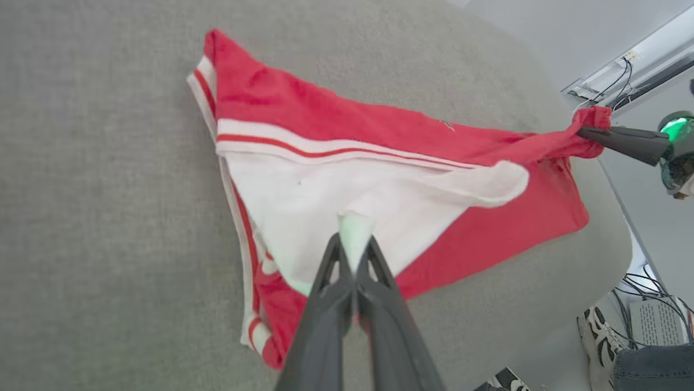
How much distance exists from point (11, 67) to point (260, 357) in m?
0.20

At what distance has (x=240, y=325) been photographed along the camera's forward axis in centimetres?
16.9

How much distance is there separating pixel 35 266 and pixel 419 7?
44.0 cm

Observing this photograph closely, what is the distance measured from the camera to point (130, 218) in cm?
15.9

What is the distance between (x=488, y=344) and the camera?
24.9 centimetres

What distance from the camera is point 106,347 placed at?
140mm

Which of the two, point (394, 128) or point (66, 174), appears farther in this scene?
point (394, 128)

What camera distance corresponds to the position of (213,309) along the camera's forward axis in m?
0.16

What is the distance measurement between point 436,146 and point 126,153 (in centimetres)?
21.9

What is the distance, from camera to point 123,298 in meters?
0.15

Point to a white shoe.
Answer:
(597, 346)

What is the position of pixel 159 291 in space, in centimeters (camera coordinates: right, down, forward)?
(-9.1, 4.7, 15.4)

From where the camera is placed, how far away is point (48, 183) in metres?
0.15

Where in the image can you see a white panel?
(357, 189)

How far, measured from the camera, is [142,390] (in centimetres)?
14.3

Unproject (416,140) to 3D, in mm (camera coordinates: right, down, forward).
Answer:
(57, -46, 259)

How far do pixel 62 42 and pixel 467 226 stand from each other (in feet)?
1.00

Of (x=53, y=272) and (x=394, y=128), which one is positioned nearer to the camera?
(x=53, y=272)

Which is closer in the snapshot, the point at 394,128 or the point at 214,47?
the point at 214,47
